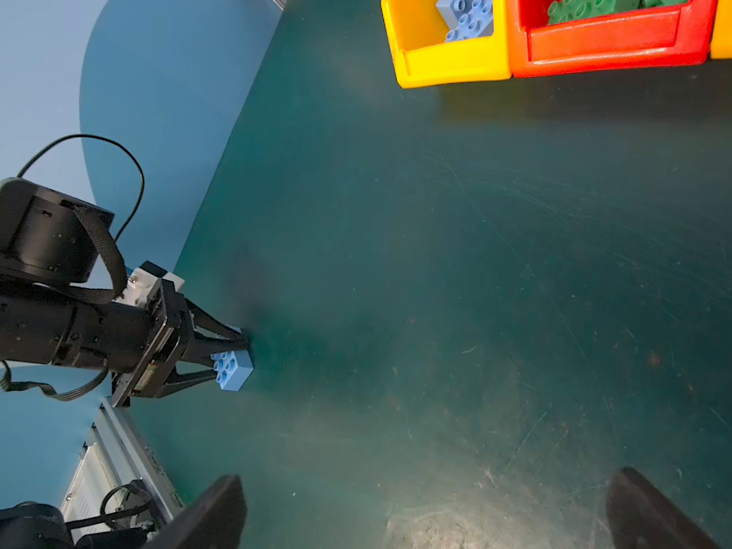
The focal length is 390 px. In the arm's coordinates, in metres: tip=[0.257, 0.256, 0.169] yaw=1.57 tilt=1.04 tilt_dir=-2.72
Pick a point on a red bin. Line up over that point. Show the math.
Red bin: at (662, 35)
Spot straight below the gripper: (571, 481)
Error right in the picture ≈ 0.099 m
Error up in the picture ≈ 0.213 m
Picture right, in the arm's axes = (cos(yaw), sin(yaw)) = (cos(1.57), sin(1.57)) = (0.001, 1.000)
Picture up, in the arm's axes = (-sin(yaw), cos(yaw)) = (-1.000, 0.001)
Move = error right × picture right + error up × picture up = 0.099 × (0.001, 1.000) + 0.213 × (-1.000, 0.001) = (-0.213, 0.099) m
New position = tip + move = (0.257, 0.256) + (-0.213, 0.099) = (0.044, 0.355) m
Length of the move = √((-0.213)² + 0.099²) = 0.235 m
Lined up before moving (within 0.02 m)? 0.235 ≥ 0.02, so no
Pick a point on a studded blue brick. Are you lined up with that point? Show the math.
Studded blue brick: at (232, 362)
Spot straight below the gripper: (571, 481)
Error right in the picture ≈ -0.321 m
Error up in the picture ≈ 0.103 m
Picture right, in the arm's axes = (cos(yaw), sin(yaw)) = (cos(1.57), sin(1.57)) = (0.001, 1.000)
Picture up, in the arm's axes = (-sin(yaw), cos(yaw)) = (-1.000, 0.001)
Move = error right × picture right + error up × picture up = -0.321 × (0.001, 1.000) + 0.103 × (-1.000, 0.001) = (-0.103, -0.321) m
New position = tip + move = (0.257, 0.256) + (-0.103, -0.321) = (0.154, -0.065) m
Length of the move = √((-0.103)² + (-0.321)²) = 0.337 m
Lined up (within 0.02 m)? 0.337 ≥ 0.02, so no
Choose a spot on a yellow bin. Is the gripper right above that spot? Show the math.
Yellow bin: at (430, 62)
Spot straight below the gripper: (571, 481)
Error right in the picture ≈ -0.050 m
Error up in the picture ≈ 0.299 m
Picture right, in the arm's axes = (cos(yaw), sin(yaw)) = (cos(1.57), sin(1.57)) = (0.001, 1.000)
Picture up, in the arm's axes = (-sin(yaw), cos(yaw)) = (-1.000, 0.001)
Move = error right × picture right + error up × picture up = -0.050 × (0.001, 1.000) + 0.299 × (-1.000, 0.001) = (-0.299, -0.050) m
New position = tip + move = (0.257, 0.256) + (-0.299, -0.050) = (-0.042, 0.206) m
Length of the move = √((-0.299)² + (-0.050)²) = 0.303 m
Lined up (within 0.02 m)? 0.303 ≥ 0.02, so no
